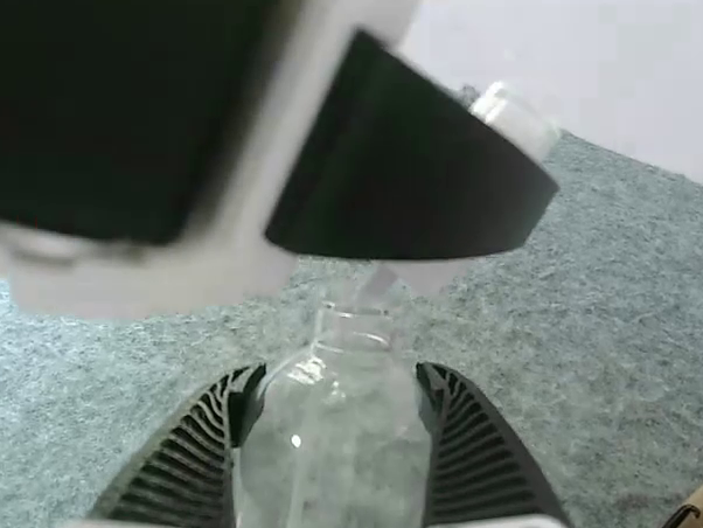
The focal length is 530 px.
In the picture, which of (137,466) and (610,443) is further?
(610,443)

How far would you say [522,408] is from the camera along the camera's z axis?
0.241 meters

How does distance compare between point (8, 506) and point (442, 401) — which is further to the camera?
point (8, 506)

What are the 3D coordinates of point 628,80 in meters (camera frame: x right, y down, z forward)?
(0.208, -0.138, 0.392)

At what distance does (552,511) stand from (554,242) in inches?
10.38

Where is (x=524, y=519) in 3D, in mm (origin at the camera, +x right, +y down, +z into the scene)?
(25, 37, 77)

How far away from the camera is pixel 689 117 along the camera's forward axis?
372mm

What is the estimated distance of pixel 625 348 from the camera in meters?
0.262

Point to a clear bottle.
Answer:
(333, 465)

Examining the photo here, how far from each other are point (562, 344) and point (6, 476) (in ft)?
0.859

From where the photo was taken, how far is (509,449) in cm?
9.4

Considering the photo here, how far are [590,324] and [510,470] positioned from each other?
20.9 cm

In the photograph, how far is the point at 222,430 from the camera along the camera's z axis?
10.2 cm

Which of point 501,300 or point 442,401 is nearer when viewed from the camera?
point 442,401

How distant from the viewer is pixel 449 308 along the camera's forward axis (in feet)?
0.933

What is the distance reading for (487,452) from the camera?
0.094 m

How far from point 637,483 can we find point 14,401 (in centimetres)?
28.1

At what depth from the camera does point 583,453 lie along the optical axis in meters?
0.226
